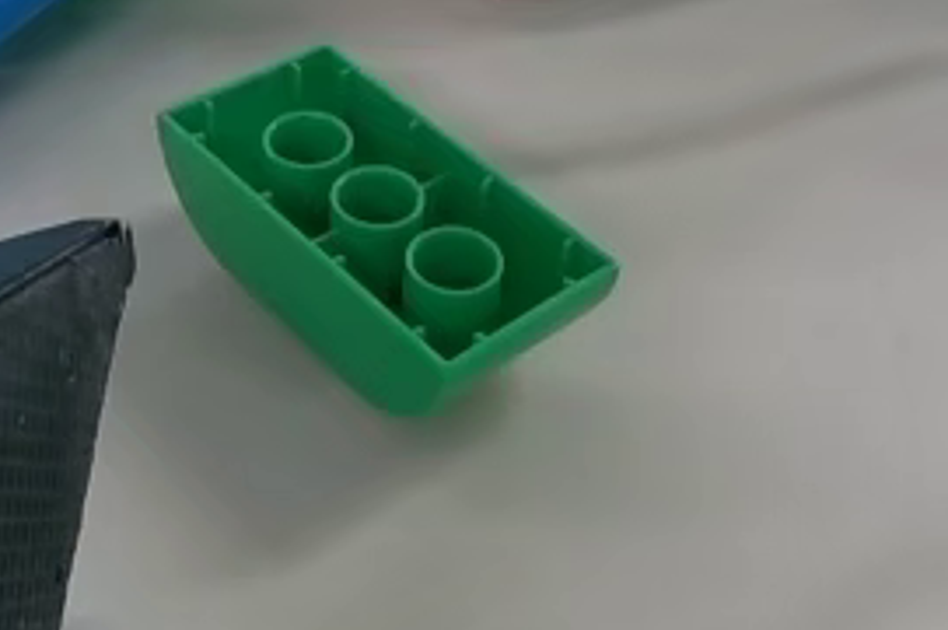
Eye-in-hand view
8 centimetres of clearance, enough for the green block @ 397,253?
Yes.
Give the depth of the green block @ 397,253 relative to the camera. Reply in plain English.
In camera coordinates, the green block @ 397,253 has a depth of 18.4 centimetres.
